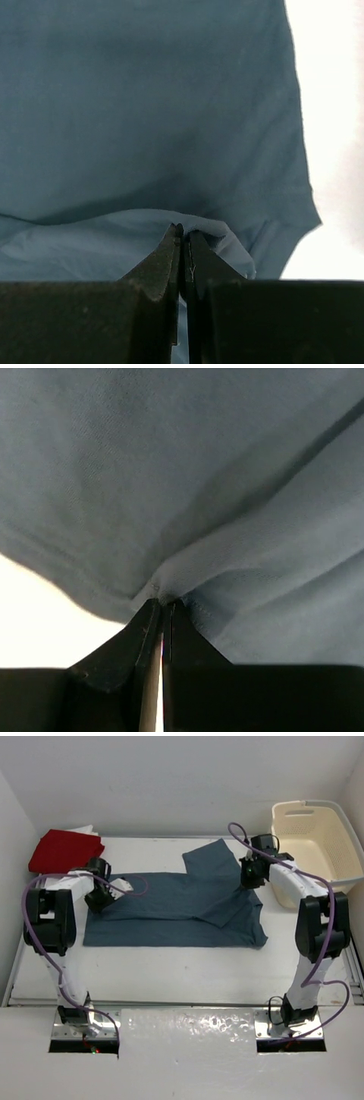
1. Depth to the hem at x=156, y=592, please. (Unit: inches)
5.8 inches
2. The spot at pixel x=55, y=453 or the spot at pixel x=291, y=394, farther from camera?
the spot at pixel x=55, y=453
3. Please compute the straight-line distance between the spot at pixel x=153, y=630 and the hem at x=156, y=592. (Unit: inches)
1.6 inches
